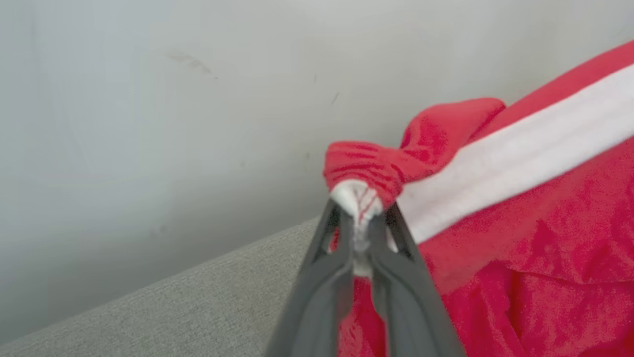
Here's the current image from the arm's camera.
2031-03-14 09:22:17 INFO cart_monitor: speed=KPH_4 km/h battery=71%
(1) In terms of distance from the camera, does point column 85, row 56 exceed point column 96, row 123?
Solution: no
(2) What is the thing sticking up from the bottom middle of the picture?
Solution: It is a dark grey gripper with its jaws brought together.
(3) What depth does the camera see the pale wall near column 83, row 29 at? Reply in plain English.
Solution: It's about 26.7 cm away.
(4) Out of point column 603, row 354 and point column 244, row 23, which is closer in? Reply in plain English.
Solution: Point column 603, row 354 is closest.
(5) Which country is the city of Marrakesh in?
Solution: Marrakesh is in Morocco.
(6) Say the depth of point column 51, row 59. Reply in plain English.
Solution: Approximately 27.6 cm.
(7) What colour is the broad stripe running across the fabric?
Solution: The stripe is white.
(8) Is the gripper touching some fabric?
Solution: Yes, the gripper is pinching a bunched-up bit of fabric.
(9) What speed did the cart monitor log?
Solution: The logged speed was KPH_4 km/h.
